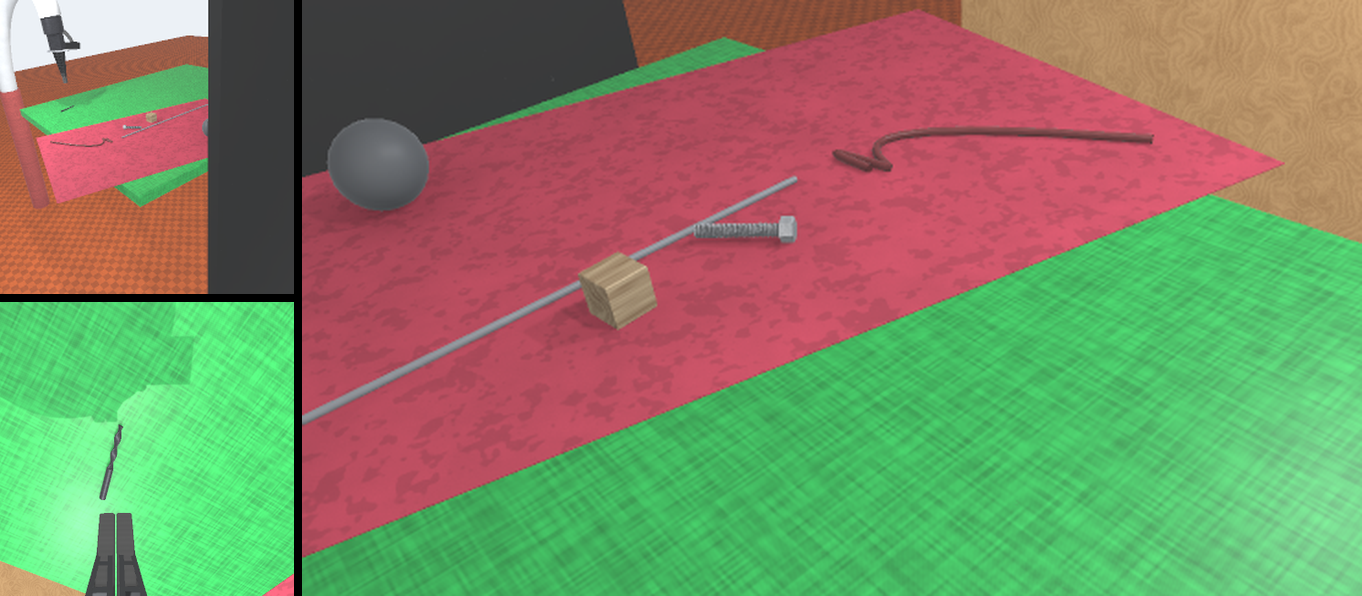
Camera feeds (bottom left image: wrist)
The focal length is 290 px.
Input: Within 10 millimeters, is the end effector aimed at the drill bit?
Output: nope
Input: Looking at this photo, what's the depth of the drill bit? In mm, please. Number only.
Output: 220
